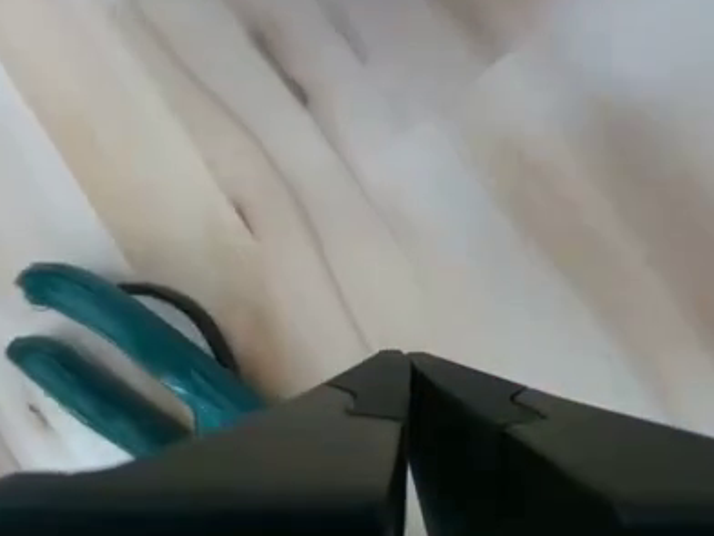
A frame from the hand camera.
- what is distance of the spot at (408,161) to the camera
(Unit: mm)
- approx. 158 mm
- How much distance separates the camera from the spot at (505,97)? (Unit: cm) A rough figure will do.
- approx. 15 cm
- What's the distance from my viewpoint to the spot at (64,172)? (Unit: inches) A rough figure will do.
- approx. 8 in
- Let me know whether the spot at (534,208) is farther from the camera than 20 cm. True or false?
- false
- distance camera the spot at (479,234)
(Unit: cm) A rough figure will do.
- approx. 16 cm
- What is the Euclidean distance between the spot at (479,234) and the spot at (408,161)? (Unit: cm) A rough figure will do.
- approx. 3 cm
